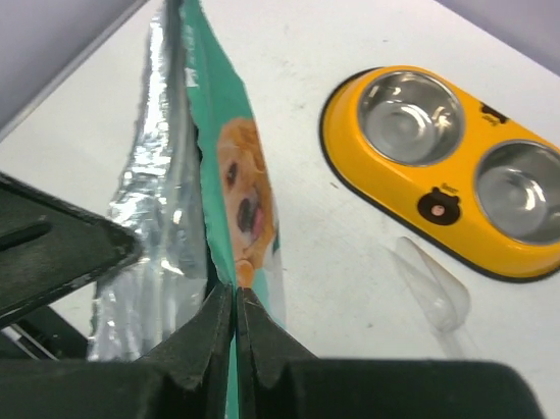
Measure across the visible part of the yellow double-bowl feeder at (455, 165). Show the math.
True span ≈ 18.4 cm
Edge pixels: (417, 229), (490, 108)
Span in pixels = √((490 - 417)² + (229 - 108)²) = 141 px
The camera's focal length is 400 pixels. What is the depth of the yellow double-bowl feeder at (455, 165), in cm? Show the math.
Distance = focal length · true span / span in pixels = 400 · 18.4 / 141 = 52.2 cm
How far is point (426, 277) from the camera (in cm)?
50.2
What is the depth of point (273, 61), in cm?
58.0
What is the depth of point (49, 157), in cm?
53.4
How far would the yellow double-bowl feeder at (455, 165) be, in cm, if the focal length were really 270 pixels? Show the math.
Distance = focal length · true span / span in pixels = 270 · 18.4 / 141 = 35.2 cm
